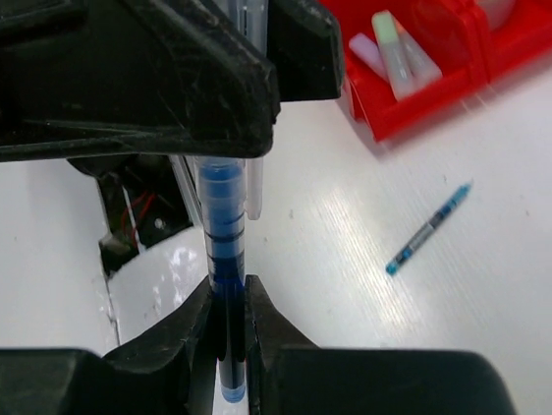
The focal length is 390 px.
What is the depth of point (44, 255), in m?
0.529
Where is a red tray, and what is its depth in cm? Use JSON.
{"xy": [472, 54], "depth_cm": 36.2}
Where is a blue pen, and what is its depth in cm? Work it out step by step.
Position in the image: (433, 223)
Edges: (387, 273), (470, 183)
Apparent size = √((470 − 387)² + (273 − 183)²) = 122 px
Physical size ≈ 12.0 cm
Distance from the camera = focal length × physical size / apparent size = 390 × 12.0 / 122 = 38.4 cm
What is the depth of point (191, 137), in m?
0.075
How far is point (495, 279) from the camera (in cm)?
34.1
